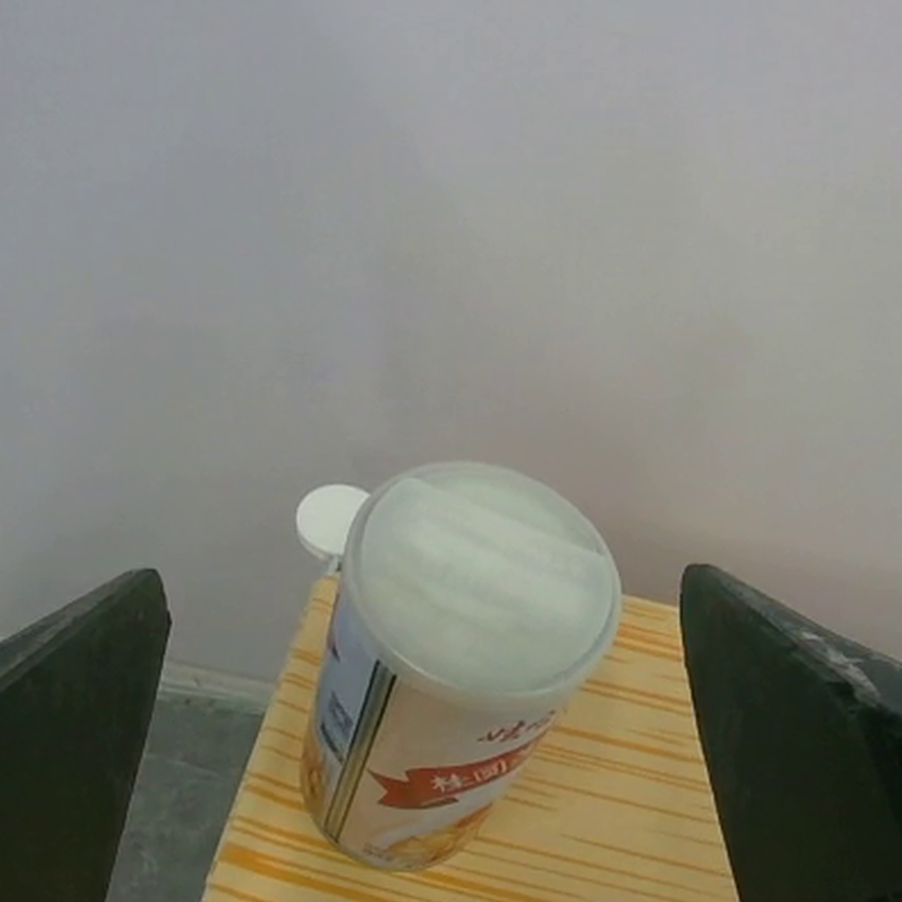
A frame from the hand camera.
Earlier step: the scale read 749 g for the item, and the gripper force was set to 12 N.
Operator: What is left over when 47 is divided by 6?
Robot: The remainder is 5, since 6 times 7 is 42.
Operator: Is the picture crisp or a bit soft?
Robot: A bit soft and grainy
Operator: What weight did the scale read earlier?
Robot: 749 g
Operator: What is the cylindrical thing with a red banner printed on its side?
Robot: A can with a plastic lid
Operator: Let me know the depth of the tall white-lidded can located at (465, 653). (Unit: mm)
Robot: 198 mm
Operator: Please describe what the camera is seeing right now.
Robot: A can with a translucent whitish lid and a printed label stands on a yellow surface with orange wood-grain streaks. A small white round object is partly hidden behind it, and a plain pale wall fills the background. Two dark gripper fingers reach in from the left and right edges.
